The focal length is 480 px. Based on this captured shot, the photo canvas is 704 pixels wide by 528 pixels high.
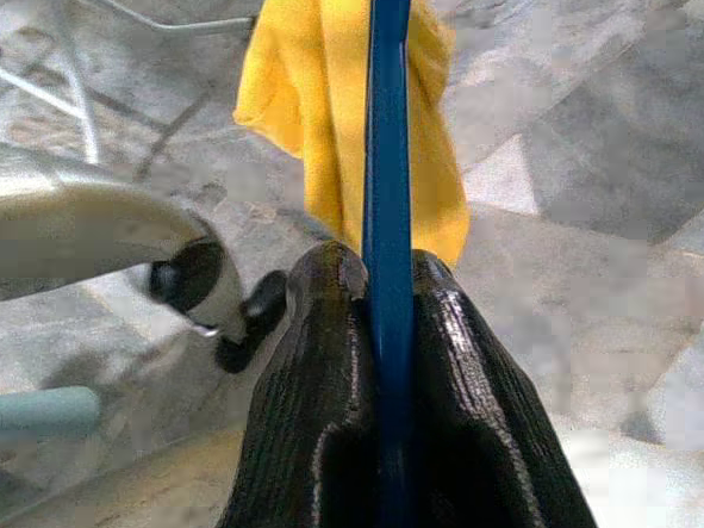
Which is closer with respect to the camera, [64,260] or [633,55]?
[64,260]

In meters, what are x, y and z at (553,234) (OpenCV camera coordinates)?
(0.338, -0.050, 0.819)

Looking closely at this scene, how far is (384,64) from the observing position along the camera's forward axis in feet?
0.290

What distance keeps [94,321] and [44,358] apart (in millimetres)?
109

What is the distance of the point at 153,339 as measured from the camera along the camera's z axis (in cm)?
84.2

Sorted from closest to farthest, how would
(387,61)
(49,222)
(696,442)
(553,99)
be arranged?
(387,61), (49,222), (696,442), (553,99)

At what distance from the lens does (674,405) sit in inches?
28.22

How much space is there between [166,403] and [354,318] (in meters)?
0.831

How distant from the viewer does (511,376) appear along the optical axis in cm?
6.4

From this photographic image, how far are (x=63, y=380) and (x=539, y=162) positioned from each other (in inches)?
36.33

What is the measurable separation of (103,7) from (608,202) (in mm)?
912

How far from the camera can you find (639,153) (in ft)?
2.801

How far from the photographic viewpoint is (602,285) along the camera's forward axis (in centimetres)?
78.3

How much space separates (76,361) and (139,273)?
517 mm

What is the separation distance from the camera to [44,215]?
11.80 inches

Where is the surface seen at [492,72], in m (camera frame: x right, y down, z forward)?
(0.272, -0.370, 0.932)

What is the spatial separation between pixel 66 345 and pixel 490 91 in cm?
91.0

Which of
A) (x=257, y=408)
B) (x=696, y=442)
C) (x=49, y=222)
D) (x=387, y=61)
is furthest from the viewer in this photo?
(x=696, y=442)

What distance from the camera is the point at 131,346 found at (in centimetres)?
84.3

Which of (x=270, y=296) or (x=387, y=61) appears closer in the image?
(x=387, y=61)

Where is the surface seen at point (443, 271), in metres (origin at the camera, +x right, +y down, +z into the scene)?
(0.015, 0.001, 0.081)

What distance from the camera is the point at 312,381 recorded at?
0.195 feet

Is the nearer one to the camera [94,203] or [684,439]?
[94,203]
